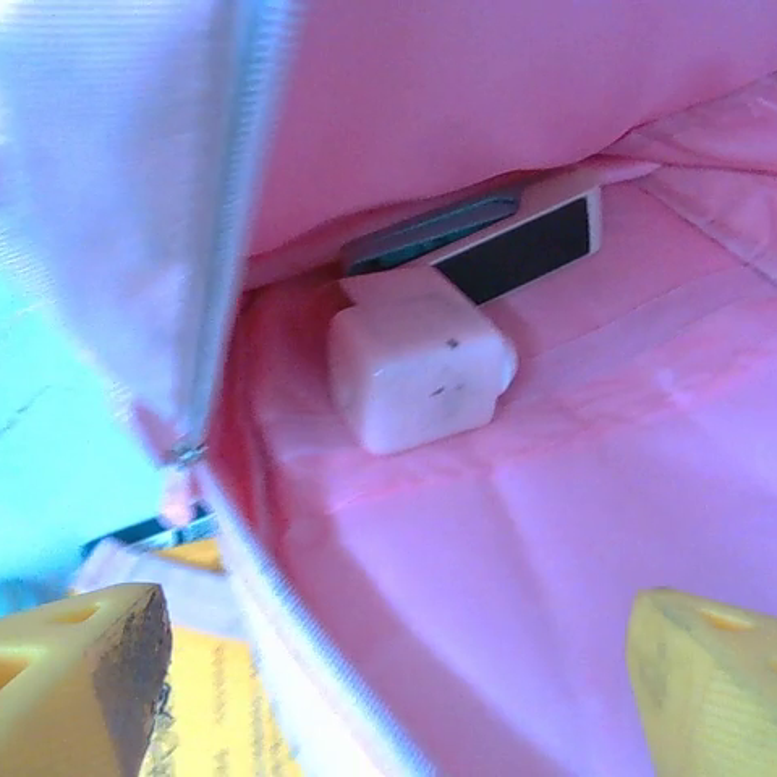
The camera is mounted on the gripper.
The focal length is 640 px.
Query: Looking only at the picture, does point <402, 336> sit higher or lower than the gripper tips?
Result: Higher.
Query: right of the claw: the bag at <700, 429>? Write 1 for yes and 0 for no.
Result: 1
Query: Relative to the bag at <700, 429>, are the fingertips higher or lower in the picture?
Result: Lower.
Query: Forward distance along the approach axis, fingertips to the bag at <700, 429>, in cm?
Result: Approximately 16.2 cm.
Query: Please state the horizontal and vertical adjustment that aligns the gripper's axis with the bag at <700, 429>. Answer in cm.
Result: Right: 12.8 cm / down: 6.2 cm.
